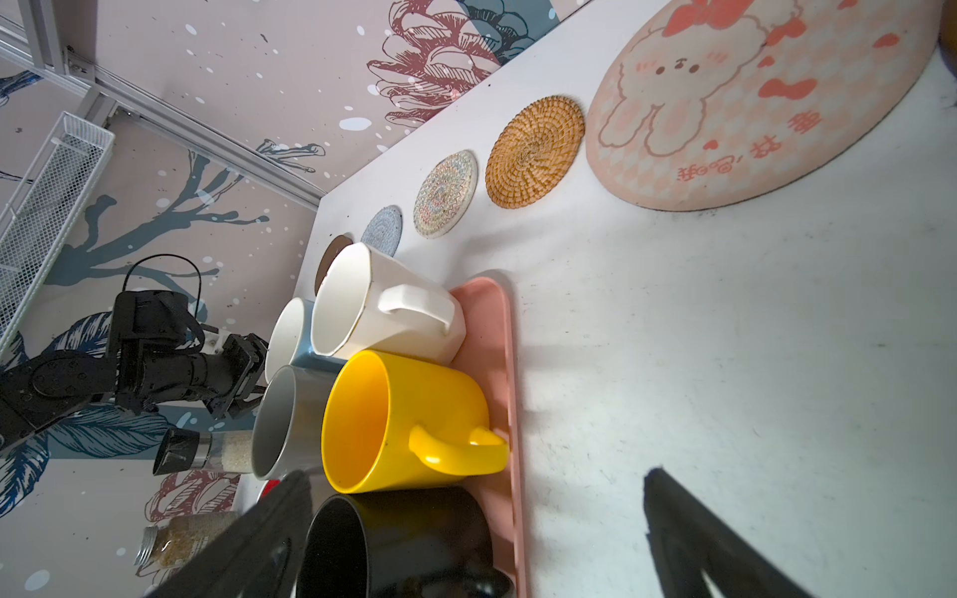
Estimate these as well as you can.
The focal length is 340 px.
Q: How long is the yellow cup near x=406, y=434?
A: That's around 117 millimeters.
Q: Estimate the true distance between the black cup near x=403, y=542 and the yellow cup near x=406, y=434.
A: Just about 54 millimeters.
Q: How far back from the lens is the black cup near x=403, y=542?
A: Its depth is about 186 millimeters.
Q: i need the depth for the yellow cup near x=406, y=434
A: About 193 millimeters from the camera.
